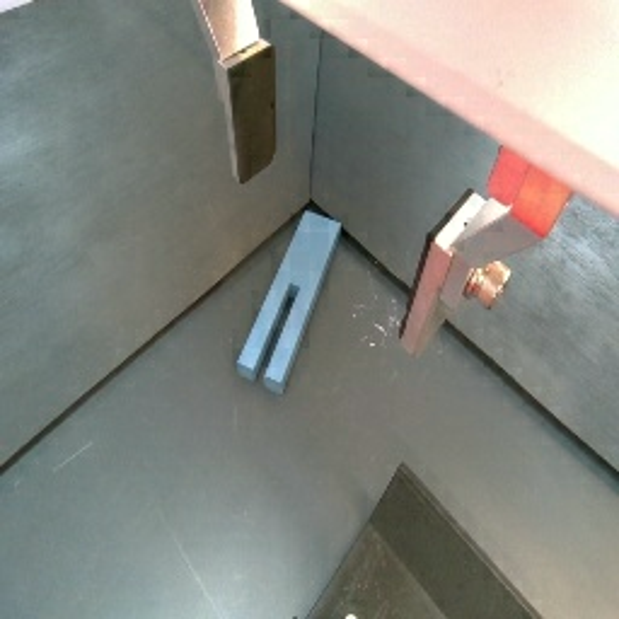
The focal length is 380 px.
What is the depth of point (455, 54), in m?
0.068
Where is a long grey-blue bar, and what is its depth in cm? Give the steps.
Location: (305, 257)
Endpoints: (268, 290), (312, 310)
Size in the image = sqrt((312 - 268)^2 + (310 - 290)^2) = 48 px
Physical size ≈ 4.2 cm
Distance from the camera = focal length * physical size / size in the image = 380 * 4.2 / 48 = 33.2 cm
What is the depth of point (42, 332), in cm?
28.6
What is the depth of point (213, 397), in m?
0.311
